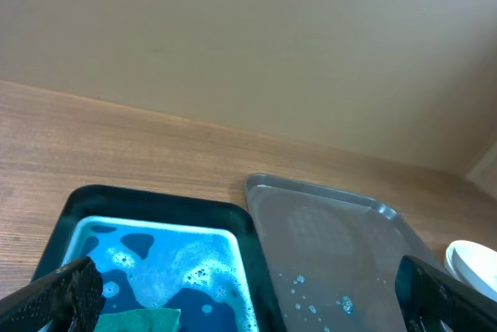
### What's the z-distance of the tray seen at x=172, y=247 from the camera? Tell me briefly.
It's 31.4 centimeters away.

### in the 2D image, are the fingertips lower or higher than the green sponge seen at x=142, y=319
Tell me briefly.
In the 2D image, the fingertips appear higher than the green sponge seen at x=142, y=319.

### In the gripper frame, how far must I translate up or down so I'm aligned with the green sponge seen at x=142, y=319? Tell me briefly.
I'd say 11.9 centimeters down.

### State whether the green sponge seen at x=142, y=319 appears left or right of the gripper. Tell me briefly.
It's left for the green sponge seen at x=142, y=319.

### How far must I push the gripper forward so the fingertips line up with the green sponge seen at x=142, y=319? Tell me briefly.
7.2 centimeters from the fingertips.

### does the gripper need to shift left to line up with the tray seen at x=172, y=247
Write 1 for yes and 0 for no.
1

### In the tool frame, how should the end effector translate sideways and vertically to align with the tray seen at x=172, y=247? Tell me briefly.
The gripper should go 7.9 centimeters left and 14.2 centimeters down.

